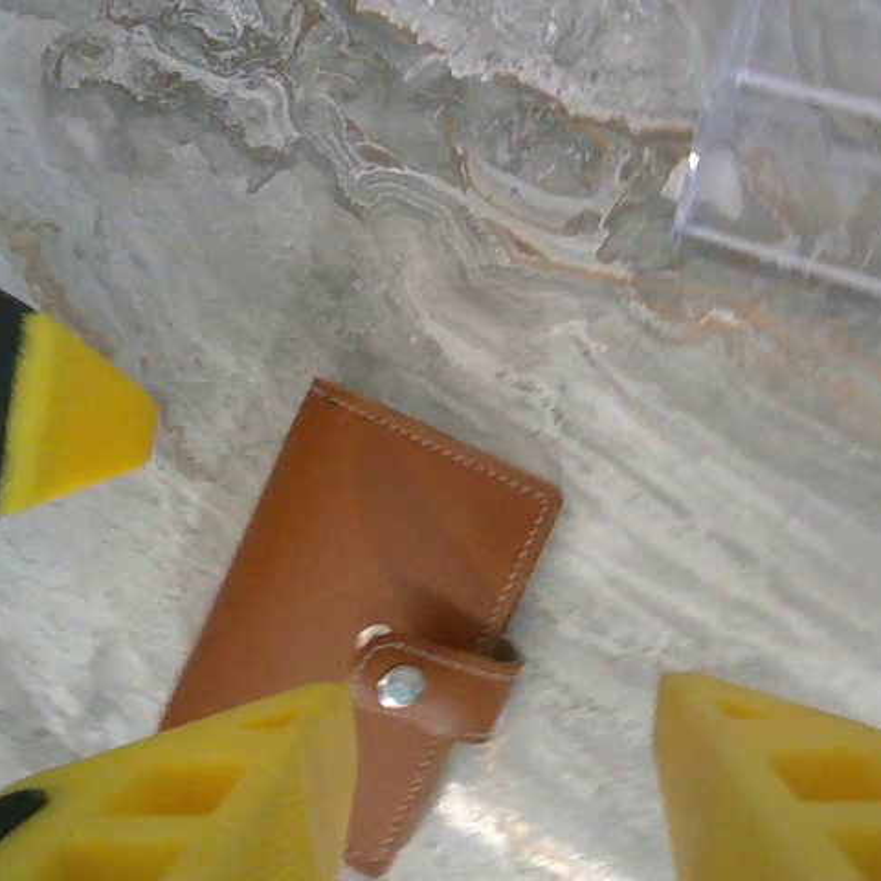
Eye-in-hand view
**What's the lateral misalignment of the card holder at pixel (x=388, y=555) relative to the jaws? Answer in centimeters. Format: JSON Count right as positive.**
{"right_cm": -2.8}

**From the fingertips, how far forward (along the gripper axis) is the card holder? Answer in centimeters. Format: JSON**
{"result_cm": 7.8}

